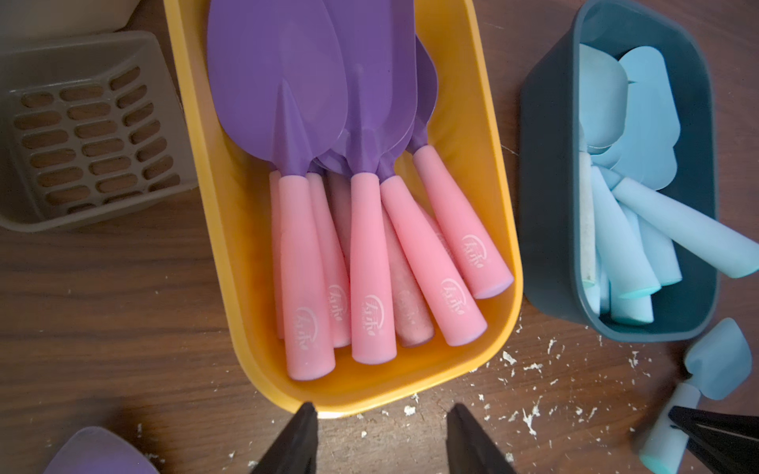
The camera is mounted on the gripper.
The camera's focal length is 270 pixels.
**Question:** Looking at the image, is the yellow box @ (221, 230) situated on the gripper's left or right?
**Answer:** Left, that's it.

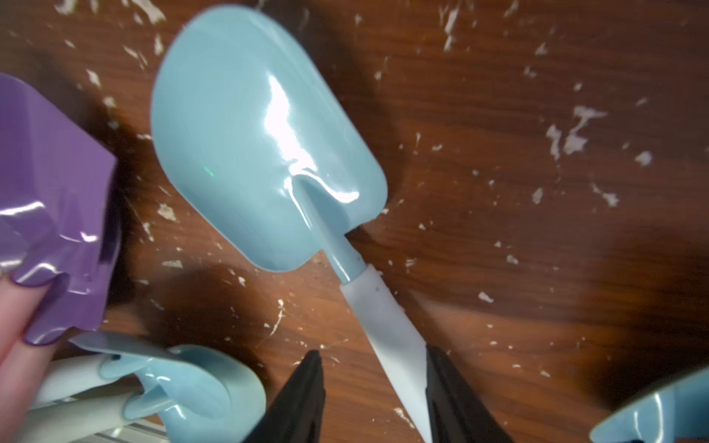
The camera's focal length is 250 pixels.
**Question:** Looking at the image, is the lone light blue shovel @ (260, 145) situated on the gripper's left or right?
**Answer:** Left, that's it.

